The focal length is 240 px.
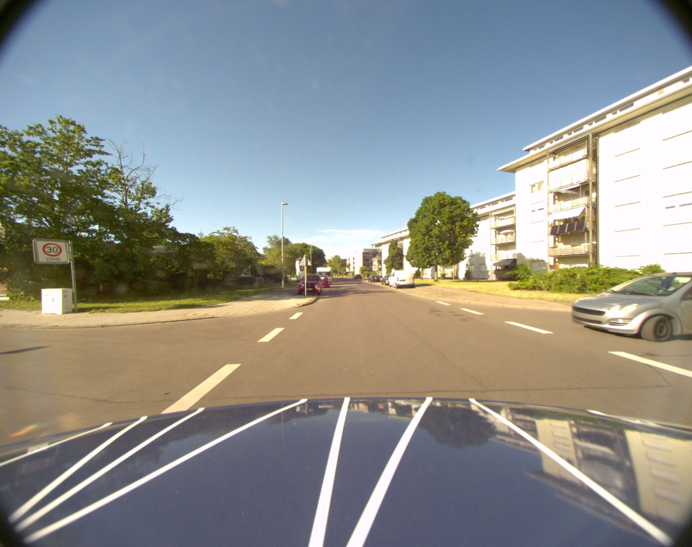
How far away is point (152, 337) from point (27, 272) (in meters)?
11.5

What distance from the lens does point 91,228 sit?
46.7 feet

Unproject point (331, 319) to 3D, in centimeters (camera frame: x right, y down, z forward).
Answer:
(-58, 160, 911)

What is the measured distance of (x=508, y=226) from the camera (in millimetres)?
40792

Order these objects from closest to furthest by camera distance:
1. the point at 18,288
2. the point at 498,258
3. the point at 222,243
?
the point at 18,288
the point at 222,243
the point at 498,258

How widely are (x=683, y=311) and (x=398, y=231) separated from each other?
239ft

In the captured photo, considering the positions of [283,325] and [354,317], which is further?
[354,317]

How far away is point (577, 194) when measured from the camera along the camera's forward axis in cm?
3043

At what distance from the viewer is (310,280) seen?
66.6 ft

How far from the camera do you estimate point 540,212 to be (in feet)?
112

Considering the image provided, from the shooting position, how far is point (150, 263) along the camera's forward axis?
58.5 ft

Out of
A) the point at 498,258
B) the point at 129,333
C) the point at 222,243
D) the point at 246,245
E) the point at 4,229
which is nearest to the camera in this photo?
the point at 129,333

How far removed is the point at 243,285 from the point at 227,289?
505cm

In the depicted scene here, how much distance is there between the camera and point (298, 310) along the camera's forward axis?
470 inches

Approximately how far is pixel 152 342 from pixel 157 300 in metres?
10.5

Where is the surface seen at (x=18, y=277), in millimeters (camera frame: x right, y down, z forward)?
(-15546, 45, 11495)

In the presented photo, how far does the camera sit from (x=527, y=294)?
12878mm

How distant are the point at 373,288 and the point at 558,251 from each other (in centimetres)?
2586

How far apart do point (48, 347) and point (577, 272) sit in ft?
70.8

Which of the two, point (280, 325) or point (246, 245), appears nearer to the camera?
point (280, 325)

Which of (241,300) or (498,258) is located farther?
(498,258)

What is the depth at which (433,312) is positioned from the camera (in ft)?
30.3

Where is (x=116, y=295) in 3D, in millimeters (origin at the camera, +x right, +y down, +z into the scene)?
(-15450, 1288, 16239)
